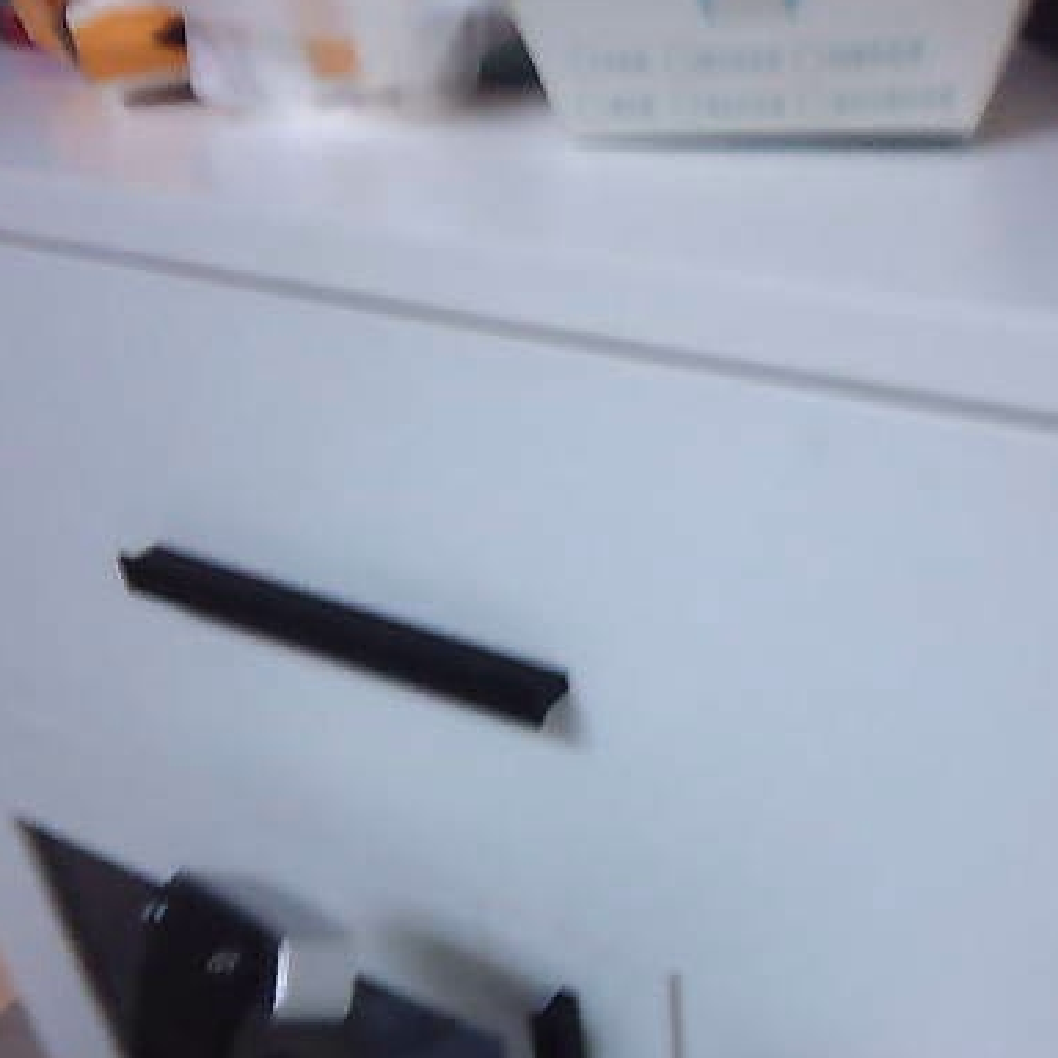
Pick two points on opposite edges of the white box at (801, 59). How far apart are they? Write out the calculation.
True span ≈ 11.3 cm
Edges: (535, 59), (1004, 59)
Span in pixels = 1004 − 535 = 469 px
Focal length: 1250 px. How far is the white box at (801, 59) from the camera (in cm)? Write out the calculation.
Depth = focal length × true span ÷ span in pixels = 1250 × 11.3 ÷ 469 = 30.1 cm
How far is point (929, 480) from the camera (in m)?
0.24
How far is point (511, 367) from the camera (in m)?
0.28
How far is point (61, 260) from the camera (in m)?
0.34
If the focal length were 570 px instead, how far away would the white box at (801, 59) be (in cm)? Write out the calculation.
Depth = focal length × true span ÷ span in pixels = 570 × 11.3 ÷ 469 = 13.7 cm
